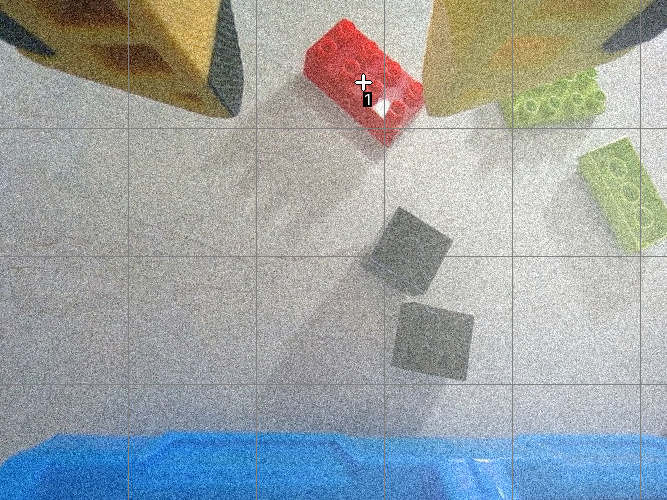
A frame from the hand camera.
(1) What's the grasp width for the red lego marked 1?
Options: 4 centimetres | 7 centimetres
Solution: 4 centimetres
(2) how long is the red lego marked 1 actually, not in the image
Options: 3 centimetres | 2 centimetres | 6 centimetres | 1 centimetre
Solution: 6 centimetres
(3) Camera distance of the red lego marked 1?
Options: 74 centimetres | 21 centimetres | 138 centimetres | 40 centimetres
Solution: 21 centimetres
